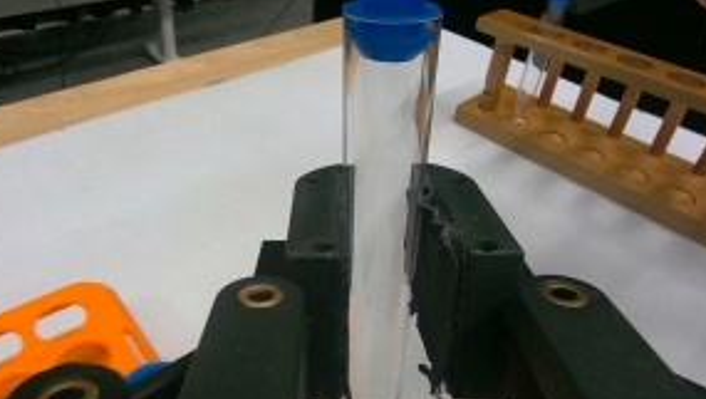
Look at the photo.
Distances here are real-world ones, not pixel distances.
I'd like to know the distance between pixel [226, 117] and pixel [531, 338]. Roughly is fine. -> approx. 367mm
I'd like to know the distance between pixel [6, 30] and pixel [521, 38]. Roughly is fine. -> approx. 2039mm
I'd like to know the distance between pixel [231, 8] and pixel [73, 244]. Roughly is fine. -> approx. 2208mm
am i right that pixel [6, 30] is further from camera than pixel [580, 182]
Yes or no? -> yes
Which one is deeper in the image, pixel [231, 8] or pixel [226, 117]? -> pixel [231, 8]
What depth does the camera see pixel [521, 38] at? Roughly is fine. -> approx. 370mm
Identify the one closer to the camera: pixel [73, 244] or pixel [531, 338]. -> pixel [531, 338]
